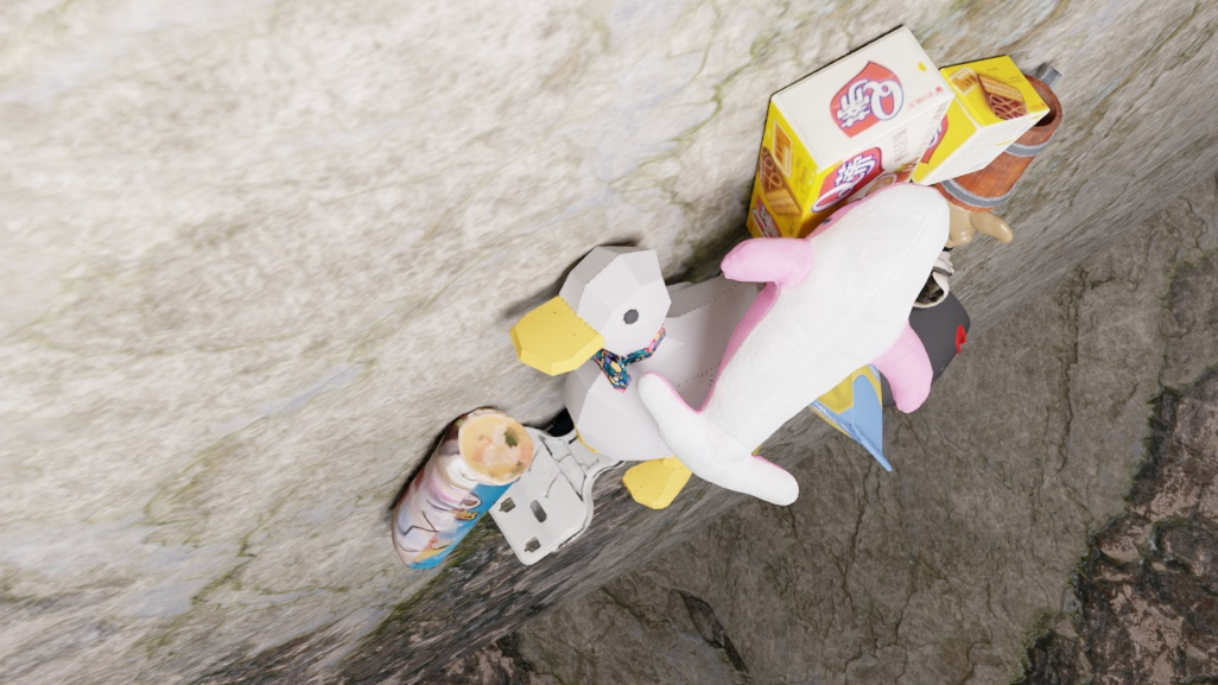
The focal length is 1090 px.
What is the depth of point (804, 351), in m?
0.734
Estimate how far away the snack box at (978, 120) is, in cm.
89.4
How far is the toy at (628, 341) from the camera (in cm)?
87.0
